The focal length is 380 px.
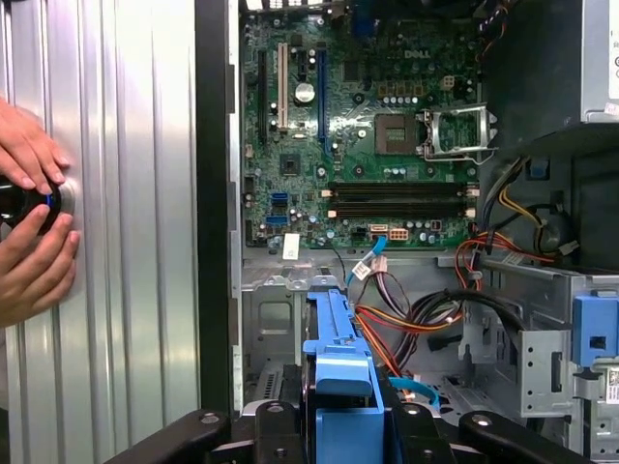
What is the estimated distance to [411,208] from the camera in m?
0.397

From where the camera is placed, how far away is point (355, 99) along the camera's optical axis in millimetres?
398

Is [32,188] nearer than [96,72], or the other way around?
[32,188]

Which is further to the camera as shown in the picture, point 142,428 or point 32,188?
point 142,428

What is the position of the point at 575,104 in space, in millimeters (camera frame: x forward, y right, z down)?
(263, 186, -92)

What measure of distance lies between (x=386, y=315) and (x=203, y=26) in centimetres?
27.0

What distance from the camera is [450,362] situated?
425 mm

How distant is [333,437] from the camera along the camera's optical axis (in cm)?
11.4

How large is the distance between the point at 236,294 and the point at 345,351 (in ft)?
0.436

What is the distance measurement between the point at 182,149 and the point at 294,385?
0.344m

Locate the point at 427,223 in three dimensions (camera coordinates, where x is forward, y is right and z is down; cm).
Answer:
(39.2, 12.1, -1.4)

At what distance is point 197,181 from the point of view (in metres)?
0.243

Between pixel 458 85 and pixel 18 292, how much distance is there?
1.630ft

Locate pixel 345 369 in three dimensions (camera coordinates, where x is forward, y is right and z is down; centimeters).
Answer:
(12.1, 1.1, 4.2)

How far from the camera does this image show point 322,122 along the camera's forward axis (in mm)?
397

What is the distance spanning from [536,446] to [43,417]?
50.5 cm

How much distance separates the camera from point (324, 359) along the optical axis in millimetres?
128

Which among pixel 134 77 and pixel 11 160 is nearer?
pixel 11 160

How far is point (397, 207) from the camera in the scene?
1.302 feet

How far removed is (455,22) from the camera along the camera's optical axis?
0.393 m

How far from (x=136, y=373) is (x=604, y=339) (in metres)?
0.435
